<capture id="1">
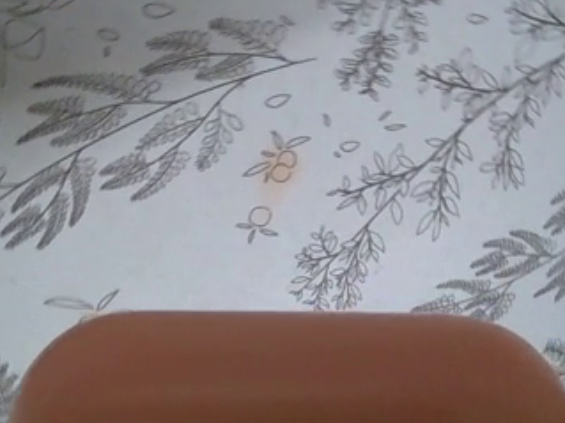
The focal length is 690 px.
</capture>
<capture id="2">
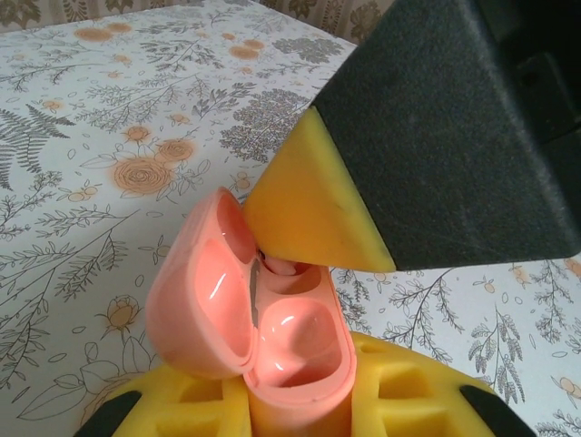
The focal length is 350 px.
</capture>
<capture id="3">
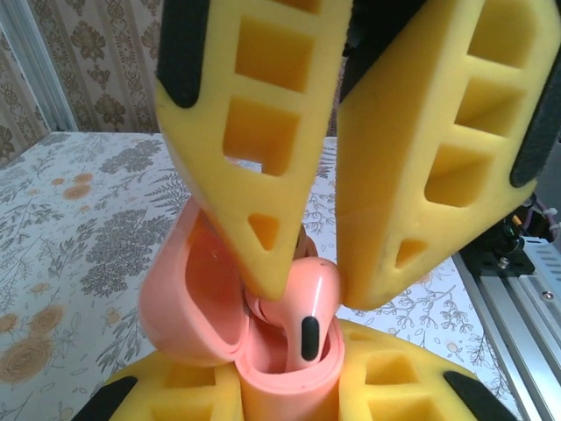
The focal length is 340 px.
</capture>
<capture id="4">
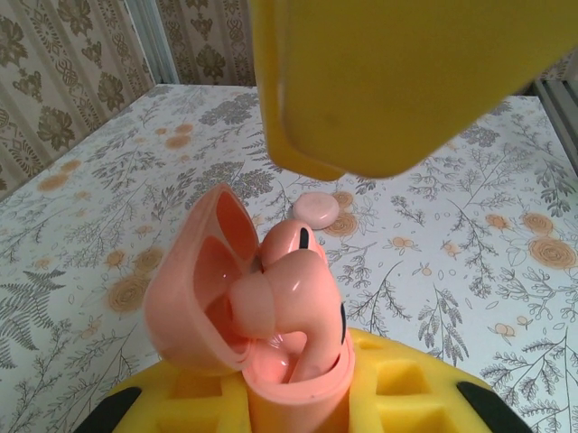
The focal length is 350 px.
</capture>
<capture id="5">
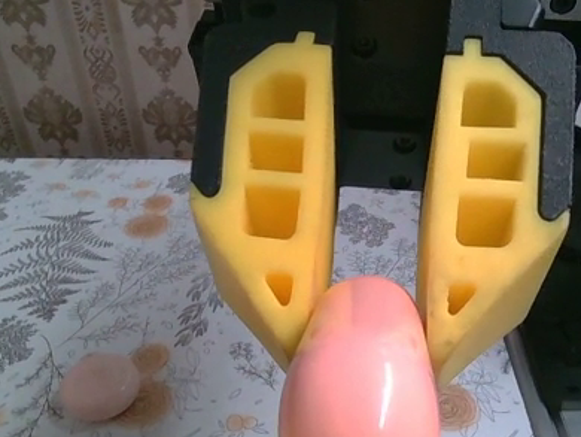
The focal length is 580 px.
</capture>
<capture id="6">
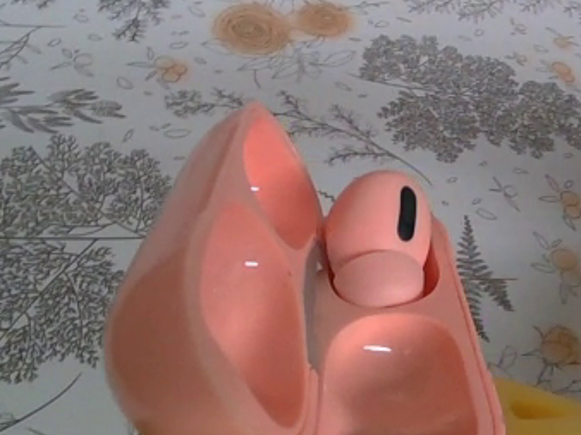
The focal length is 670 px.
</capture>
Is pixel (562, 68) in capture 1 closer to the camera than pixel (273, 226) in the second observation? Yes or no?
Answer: No
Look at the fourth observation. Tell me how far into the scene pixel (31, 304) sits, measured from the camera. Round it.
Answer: 0.34 meters
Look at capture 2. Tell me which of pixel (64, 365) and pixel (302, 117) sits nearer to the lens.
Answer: Pixel (302, 117)
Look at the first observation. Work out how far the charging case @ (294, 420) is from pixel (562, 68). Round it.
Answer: 0.17 meters
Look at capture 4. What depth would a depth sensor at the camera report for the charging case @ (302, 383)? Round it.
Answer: 0.06 meters
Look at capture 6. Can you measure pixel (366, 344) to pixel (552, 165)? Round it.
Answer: 0.29 meters
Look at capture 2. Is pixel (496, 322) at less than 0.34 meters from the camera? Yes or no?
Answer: Yes
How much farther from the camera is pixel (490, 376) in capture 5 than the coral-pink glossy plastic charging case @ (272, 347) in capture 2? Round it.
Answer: 0.32 meters
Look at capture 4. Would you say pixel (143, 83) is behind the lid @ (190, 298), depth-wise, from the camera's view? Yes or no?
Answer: Yes
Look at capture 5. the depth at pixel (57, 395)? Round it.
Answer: 0.39 meters
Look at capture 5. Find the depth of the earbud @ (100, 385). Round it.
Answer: 0.38 meters
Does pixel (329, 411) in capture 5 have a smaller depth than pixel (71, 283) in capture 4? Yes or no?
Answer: Yes
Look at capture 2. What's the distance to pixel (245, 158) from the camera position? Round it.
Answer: 0.31 meters
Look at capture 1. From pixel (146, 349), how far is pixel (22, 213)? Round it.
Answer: 0.11 meters
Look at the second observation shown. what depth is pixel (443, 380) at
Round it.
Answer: 0.06 meters
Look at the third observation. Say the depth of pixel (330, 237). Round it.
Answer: 0.44 meters
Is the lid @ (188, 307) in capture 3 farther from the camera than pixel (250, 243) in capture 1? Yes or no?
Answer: No
